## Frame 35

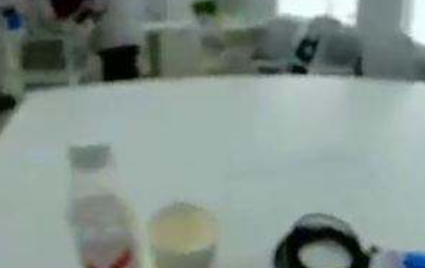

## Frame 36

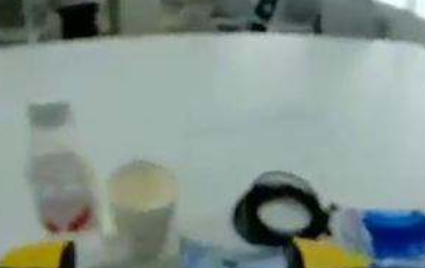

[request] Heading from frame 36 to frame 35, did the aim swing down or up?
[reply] Up
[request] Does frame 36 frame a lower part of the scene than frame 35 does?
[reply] Yes
